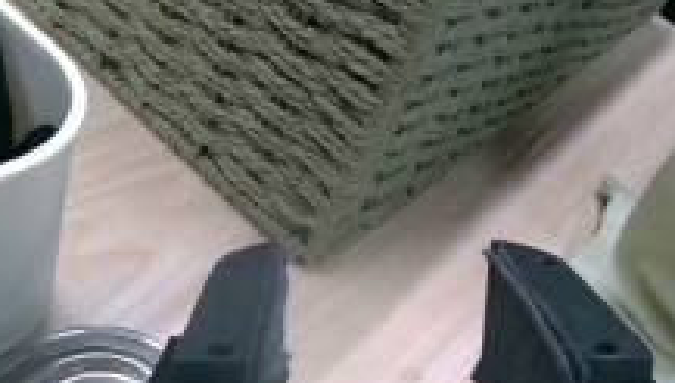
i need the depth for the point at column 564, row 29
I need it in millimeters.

About 293 mm

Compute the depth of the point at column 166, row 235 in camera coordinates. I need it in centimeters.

About 22.2 cm

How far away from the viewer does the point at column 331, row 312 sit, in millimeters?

About 222 mm

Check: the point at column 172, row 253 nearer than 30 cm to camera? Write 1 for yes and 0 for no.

1

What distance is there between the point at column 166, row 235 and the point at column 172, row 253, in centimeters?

About 0.8 cm

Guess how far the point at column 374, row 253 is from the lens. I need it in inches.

About 9.7 in

